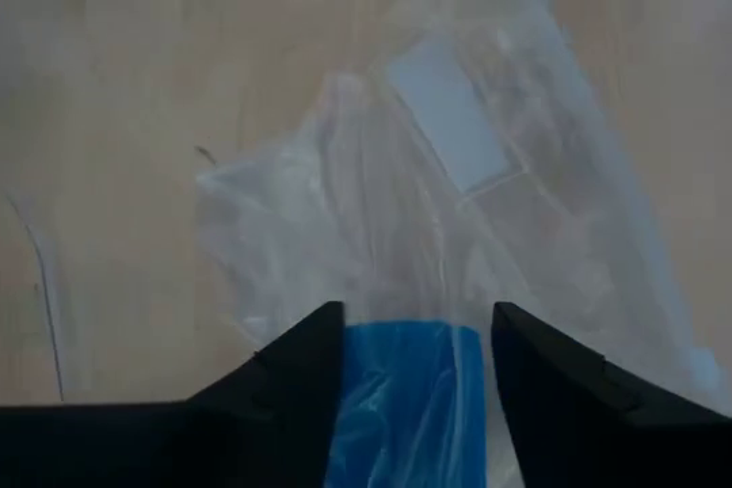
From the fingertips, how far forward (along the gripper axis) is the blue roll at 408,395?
Looks like 23 mm.
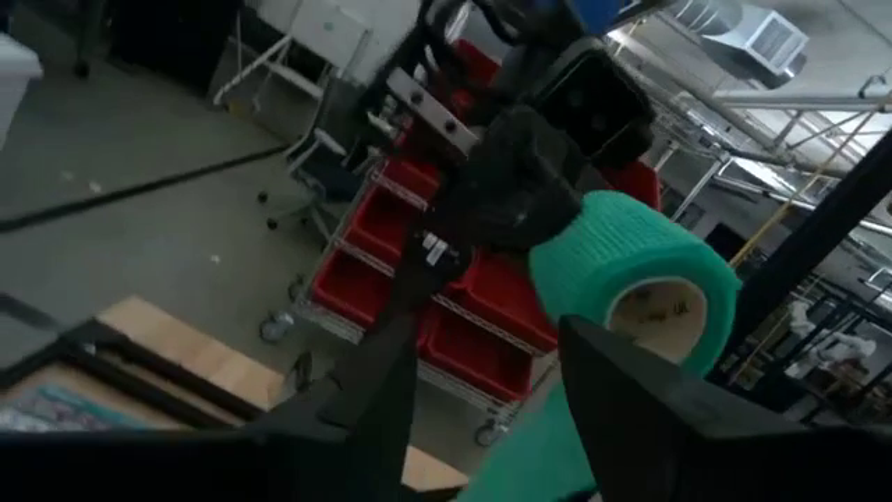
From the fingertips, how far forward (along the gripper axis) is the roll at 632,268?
Looks like 46 mm.
